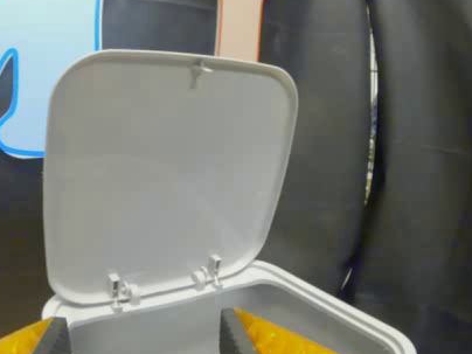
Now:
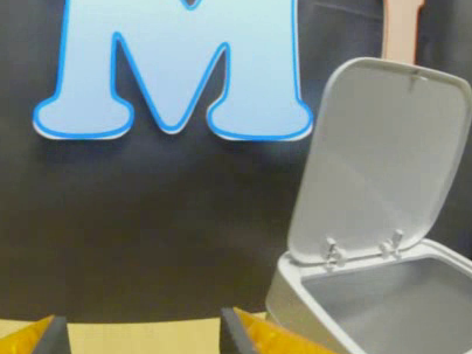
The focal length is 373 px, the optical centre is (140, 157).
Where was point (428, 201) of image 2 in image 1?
[254, 217]
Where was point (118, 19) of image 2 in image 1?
out of view
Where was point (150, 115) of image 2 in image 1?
out of view
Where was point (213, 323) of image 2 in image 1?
hidden
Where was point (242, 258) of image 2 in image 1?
hidden
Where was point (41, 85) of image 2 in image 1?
out of view
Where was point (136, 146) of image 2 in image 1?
out of view
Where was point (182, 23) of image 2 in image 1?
out of view
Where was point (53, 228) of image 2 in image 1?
out of view
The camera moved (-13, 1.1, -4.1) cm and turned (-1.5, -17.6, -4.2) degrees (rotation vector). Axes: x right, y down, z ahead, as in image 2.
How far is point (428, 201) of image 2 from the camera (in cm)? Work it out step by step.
In image 1: (254, 217)
Lens distortion: too large to triangulate
Estimated depth ≈ 31.7 cm
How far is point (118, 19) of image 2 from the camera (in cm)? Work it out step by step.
In image 1: out of view, so can't triangulate
Estimated depth ≈ 46.7 cm
